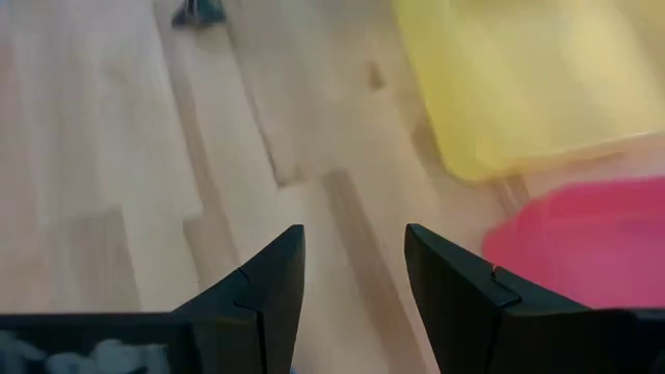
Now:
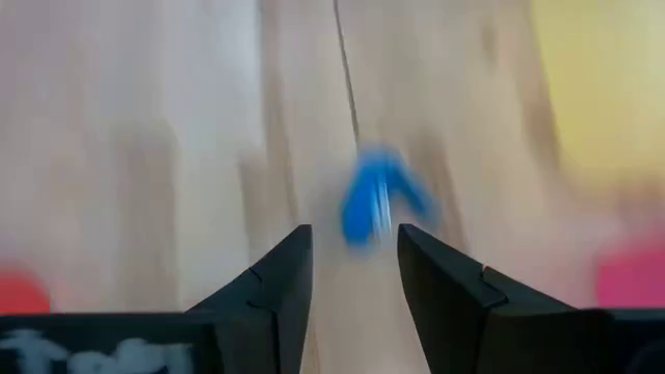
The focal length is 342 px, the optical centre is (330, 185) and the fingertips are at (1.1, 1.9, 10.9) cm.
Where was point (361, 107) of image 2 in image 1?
[277, 155]
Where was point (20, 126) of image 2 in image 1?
out of view
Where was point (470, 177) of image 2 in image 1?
[376, 199]
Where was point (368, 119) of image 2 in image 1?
[285, 164]
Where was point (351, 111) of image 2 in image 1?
[270, 160]
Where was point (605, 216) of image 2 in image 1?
[484, 208]
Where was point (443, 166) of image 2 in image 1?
[353, 196]
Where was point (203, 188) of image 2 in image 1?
[153, 249]
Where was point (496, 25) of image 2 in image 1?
[377, 59]
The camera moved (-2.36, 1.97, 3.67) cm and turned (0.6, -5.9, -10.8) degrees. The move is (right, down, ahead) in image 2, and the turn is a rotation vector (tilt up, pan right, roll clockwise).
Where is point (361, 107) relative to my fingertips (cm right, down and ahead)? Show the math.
Match in image 1: (277, 155)
Lens distortion: small
With the camera's turn undone = (277, 155) rotated by (-0.6, 5.9, 10.8) degrees = (319, 153)
Parallax in y = 153 - 107 = 46 px
Pixels from centre = 153 - 185 = -32 px
Depth = (focal length * move down - pixels from centre * move ahead) / parallax = (342 * 1.97 - (-32) * 3.67) / 46 = (673.74 - (-117.44)) / 46 = 791.18 / 46 = 17.2 cm
Right of the camera = (x - centre x) * depth / focal length = (361 - 330) * 17.2 / 342 = 1.6 cm
Down from the camera = (y - centre y) * depth / focal length = (107 - 185) * 17.2 / 342 = -3.9 cm
Offset = (right, down, depth) - fingertips = (1.6, -3.9, 17.2) - (1.1, 1.9, 10.9) = (0.5, -5.8, 6.3) cm
Would the fingertips close on that exact spot? no
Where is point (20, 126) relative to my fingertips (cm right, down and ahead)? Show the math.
Match in image 1: out of view, so can't triangulate
Depth by eye: about 16.9 cm
Right of the camera: about -15.6 cm
Down from the camera: about -3.0 cm
Offset = (right, down, depth) - fingertips = (-15.6, -3.0, 16.9) - (1.1, 1.9, 10.9) = (-16.7, -4.9, 6.0) cm
Would the fingertips close on that exact spot? no
